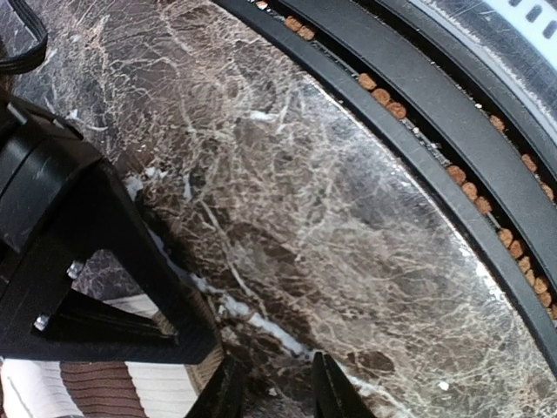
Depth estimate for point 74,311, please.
3.2 inches.

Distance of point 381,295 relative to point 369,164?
1.9 inches.

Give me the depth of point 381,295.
4.0 inches.

